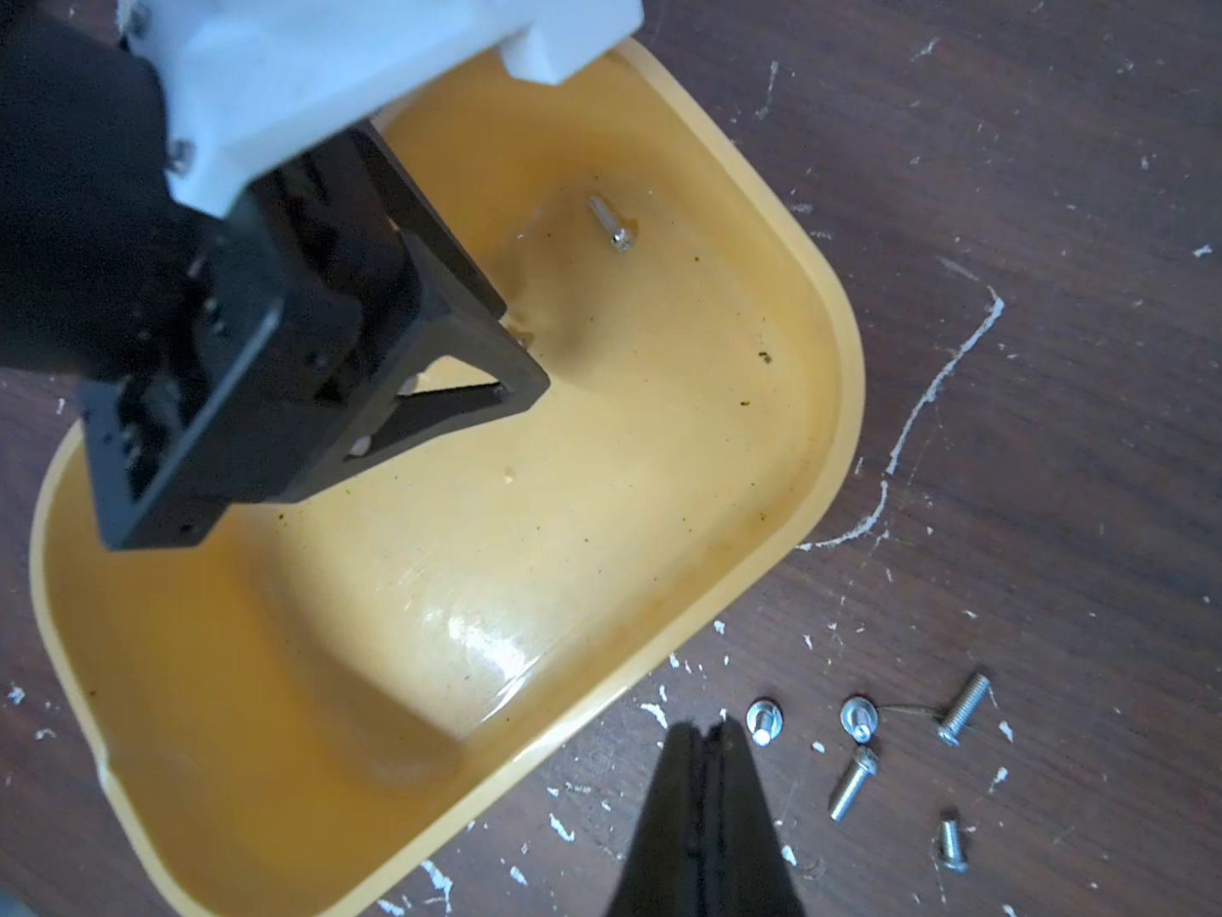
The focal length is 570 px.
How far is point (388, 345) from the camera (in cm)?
11.3
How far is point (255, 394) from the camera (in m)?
0.10
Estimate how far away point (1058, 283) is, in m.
0.19
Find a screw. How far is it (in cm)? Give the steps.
Position in the image: (864, 765)
Endpoints: (835, 821), (872, 750)
Span in the image = √((872 - 835)² + (821 - 750)²) = 80 px
Actual span ≈ 2.5 cm
Depth = focal length × actual span / span in the image = 570 × 2.5 / 80 = 17.8 cm
